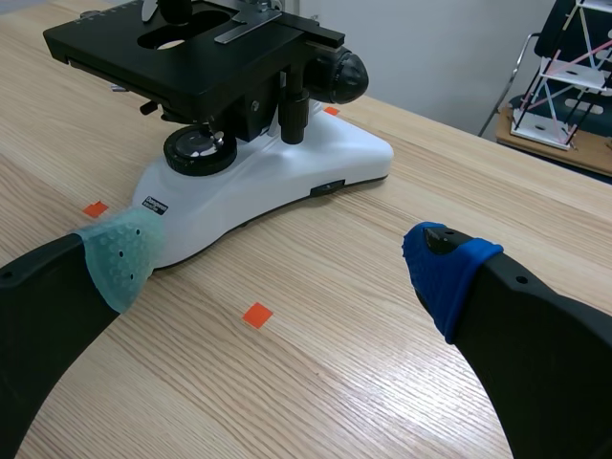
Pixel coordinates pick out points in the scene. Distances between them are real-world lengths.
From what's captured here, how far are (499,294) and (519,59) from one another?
127.4cm

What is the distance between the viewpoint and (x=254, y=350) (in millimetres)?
304

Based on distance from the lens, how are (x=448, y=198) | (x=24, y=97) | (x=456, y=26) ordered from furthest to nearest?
(x=456, y=26), (x=24, y=97), (x=448, y=198)

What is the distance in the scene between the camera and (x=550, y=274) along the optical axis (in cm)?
37.6

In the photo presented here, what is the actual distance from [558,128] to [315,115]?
98.3cm

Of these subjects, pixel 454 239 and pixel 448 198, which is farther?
pixel 448 198

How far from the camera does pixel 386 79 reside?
1.331 m

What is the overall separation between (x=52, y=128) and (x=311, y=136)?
34.6cm

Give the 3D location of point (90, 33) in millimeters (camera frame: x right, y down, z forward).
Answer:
(-150, -131, 250)

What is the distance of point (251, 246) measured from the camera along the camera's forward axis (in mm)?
374

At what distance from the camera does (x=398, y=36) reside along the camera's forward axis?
3.984 ft

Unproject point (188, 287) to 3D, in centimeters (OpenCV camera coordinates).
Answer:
(-11.2, 5.4, 33.9)

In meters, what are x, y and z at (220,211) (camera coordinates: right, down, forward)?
(-0.083, -0.014, 0.337)

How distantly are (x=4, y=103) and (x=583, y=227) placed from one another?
0.760 m

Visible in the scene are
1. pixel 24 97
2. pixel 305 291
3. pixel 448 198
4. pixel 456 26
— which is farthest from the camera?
pixel 456 26

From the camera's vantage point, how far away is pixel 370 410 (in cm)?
28.0

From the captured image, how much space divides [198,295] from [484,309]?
28.4 centimetres

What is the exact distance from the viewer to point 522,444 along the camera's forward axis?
81 mm

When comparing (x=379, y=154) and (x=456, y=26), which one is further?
(x=456, y=26)

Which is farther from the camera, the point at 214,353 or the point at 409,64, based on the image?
the point at 409,64

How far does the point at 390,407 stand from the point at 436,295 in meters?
0.209

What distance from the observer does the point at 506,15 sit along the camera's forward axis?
1185mm

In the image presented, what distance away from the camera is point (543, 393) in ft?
0.245
